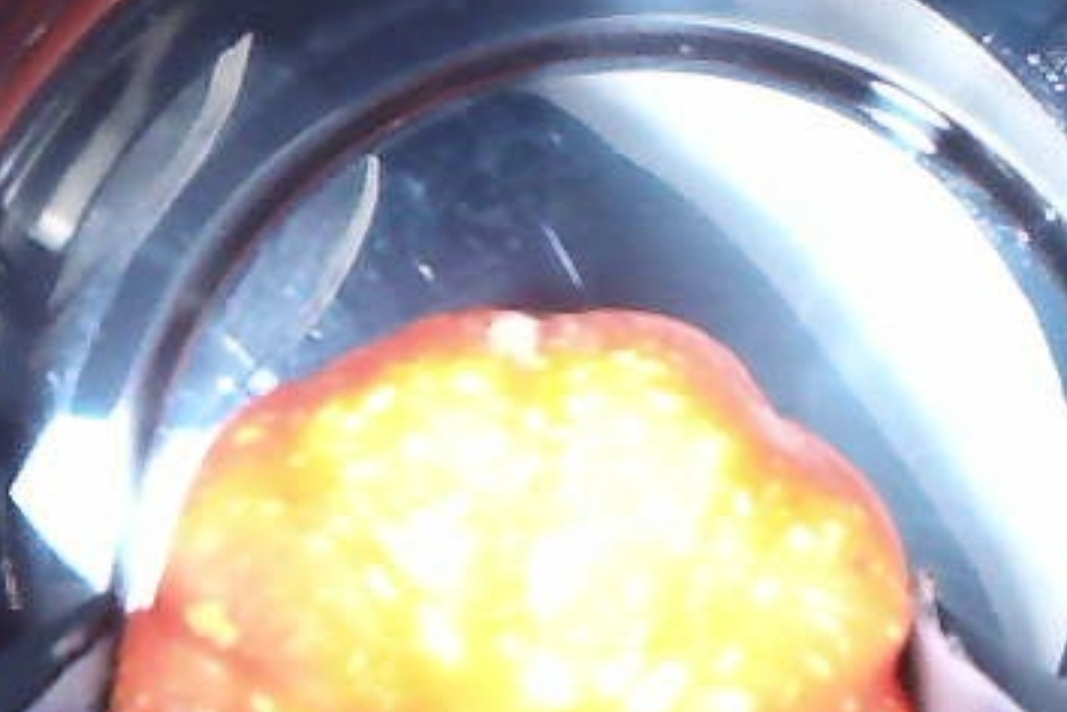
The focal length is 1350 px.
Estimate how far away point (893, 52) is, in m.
0.173
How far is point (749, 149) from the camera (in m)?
0.186
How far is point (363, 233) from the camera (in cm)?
18.2
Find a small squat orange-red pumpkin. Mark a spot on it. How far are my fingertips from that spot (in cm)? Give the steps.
Where the fingertips would meet: pixel (514, 629), depth ~ 13.4 cm
Small squat orange-red pumpkin: pixel (522, 647), depth ~ 10.7 cm
Ahead = object depth - fingertip depth = 10.7 - 13.4 = -2.7 cm
Right of the fingertips ~ 0.1 cm
Down from the fingertips ~ -0.4 cm
Straight-line distance = sqrt(ahead**2 + right**2 + down**2) = sqrt((-2.7)**2 + 0.1**2 + (-0.4)**2) = 2.7 cm
